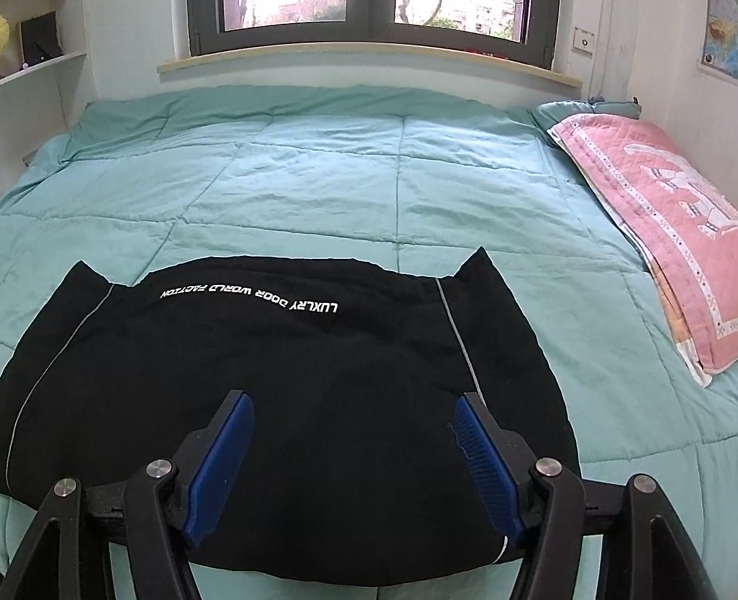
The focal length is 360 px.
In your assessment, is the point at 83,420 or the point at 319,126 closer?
the point at 83,420

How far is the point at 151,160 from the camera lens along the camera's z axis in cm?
77.9

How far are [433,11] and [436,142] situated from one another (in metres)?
0.572

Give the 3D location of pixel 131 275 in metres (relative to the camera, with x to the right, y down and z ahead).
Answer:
(-0.366, -0.039, 0.464)

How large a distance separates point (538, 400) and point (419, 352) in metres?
0.121

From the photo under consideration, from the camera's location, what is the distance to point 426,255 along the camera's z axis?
550 millimetres

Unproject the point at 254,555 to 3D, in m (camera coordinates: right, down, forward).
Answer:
(-0.077, 0.174, 0.189)

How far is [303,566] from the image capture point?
7.45 inches

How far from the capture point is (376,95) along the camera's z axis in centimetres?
97.8

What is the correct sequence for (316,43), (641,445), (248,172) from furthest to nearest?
(316,43) → (248,172) → (641,445)

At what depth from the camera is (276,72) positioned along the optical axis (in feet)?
3.166

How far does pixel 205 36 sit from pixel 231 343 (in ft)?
4.212

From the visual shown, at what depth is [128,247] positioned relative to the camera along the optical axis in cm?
51.4

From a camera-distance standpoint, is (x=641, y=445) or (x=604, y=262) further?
(x=604, y=262)

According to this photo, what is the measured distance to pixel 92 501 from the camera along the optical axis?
5.8 cm

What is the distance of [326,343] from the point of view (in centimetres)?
31.8

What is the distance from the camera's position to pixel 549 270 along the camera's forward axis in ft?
1.710

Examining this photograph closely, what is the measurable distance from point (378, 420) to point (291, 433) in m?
0.067

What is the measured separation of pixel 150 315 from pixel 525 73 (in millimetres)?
1211

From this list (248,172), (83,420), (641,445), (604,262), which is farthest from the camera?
(248,172)

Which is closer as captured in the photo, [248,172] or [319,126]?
[248,172]

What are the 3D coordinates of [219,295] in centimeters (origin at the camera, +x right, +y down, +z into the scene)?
(-14.4, -0.5, 32.4)

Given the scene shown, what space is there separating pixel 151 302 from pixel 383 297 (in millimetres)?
246
